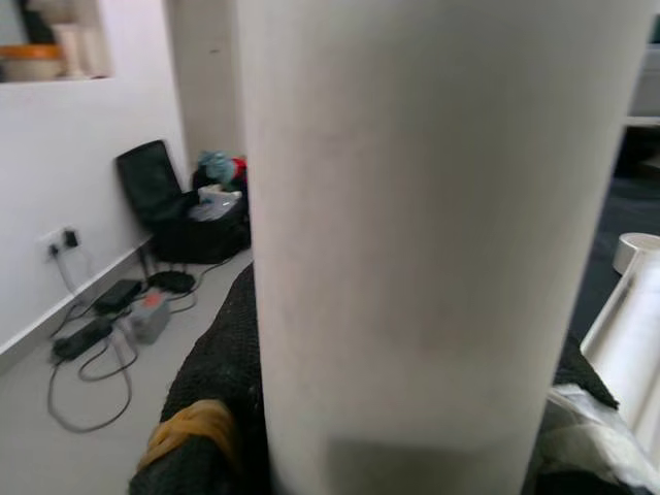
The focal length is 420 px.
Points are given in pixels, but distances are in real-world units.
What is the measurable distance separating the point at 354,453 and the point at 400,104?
0.154 ft

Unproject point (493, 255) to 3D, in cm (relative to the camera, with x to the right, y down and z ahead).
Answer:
(1.8, 0.2, 4.7)

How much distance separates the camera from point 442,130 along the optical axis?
0.142 feet

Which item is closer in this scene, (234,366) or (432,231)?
(432,231)

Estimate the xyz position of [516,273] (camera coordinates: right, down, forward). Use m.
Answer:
(0.022, 0.004, 0.048)

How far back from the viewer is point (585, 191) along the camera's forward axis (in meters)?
0.048

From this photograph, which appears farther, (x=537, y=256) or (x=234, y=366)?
(x=234, y=366)

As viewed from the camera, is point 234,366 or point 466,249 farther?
point 234,366

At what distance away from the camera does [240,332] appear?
77mm

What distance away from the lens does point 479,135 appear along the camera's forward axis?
0.043 meters

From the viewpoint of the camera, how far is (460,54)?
0.041 metres

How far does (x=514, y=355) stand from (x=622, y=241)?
19.82 inches

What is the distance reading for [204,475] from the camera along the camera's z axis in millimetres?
61

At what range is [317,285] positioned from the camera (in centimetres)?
5.4

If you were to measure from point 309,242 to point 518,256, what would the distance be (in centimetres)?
2.5

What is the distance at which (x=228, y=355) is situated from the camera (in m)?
0.071

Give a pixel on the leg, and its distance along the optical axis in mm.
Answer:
(414, 237), 47 mm

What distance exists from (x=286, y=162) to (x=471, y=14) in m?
0.027
